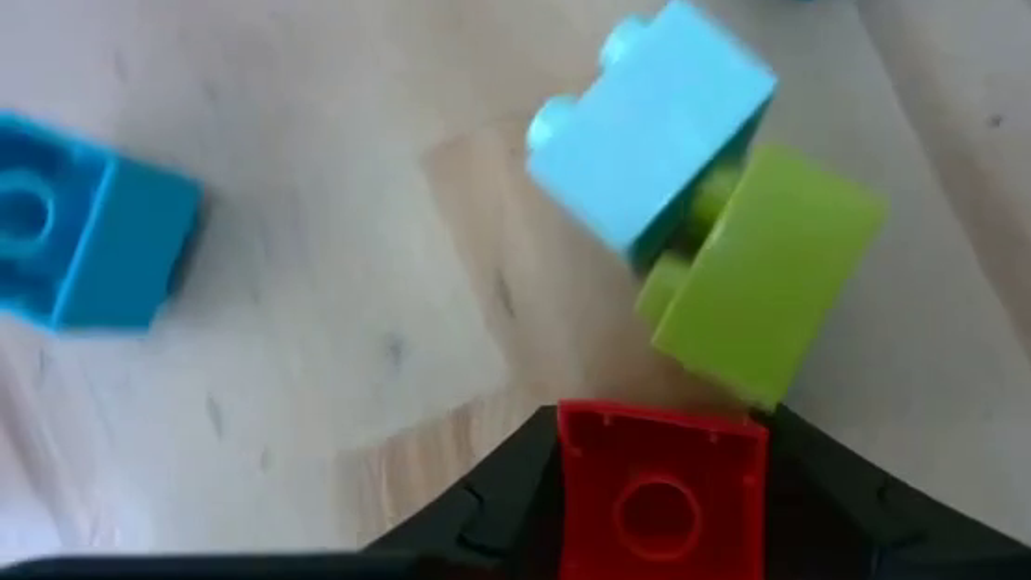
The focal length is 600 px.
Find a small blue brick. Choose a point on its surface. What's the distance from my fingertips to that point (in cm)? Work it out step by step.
Where the fingertips would meet: at (655, 426), depth ≈ 11.0 cm
Small blue brick: at (97, 210), depth ≈ 9.8 cm
Ahead = object depth − fingertip depth = 9.8 − 11.0 = -1.2 cm
Right of the fingertips ≈ -9.3 cm
Down from the fingertips ≈ -3.7 cm
Distance = √(ahead² + right² + down²) = √((-1.2)² + (-9.3)² + (-3.7)²) = 10.1 cm
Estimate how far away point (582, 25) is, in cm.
11.4
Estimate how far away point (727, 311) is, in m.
0.080
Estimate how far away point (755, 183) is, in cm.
8.0
